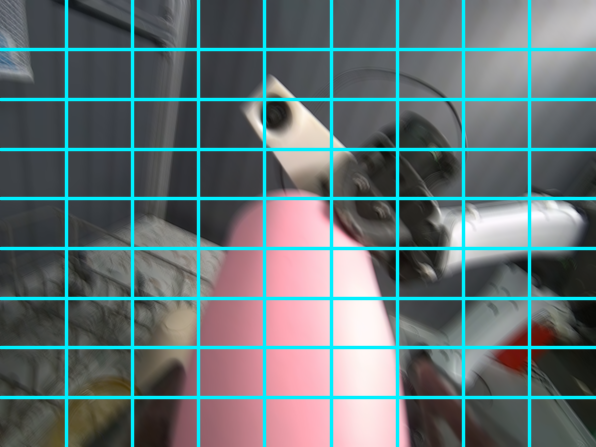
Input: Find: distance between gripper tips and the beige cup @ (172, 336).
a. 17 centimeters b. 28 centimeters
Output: b
